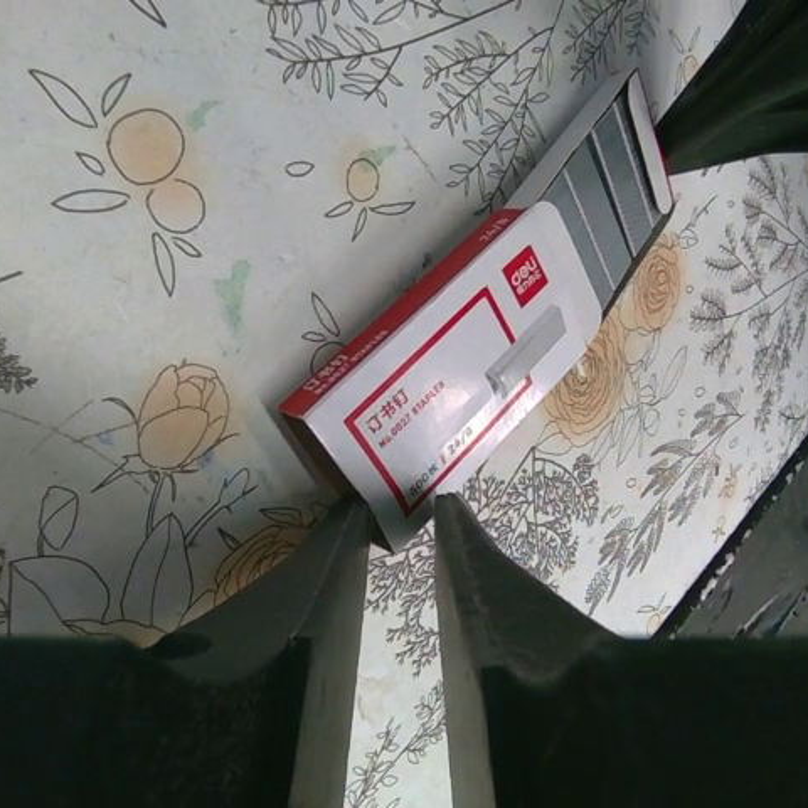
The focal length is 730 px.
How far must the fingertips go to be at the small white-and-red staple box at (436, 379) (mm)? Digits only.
26
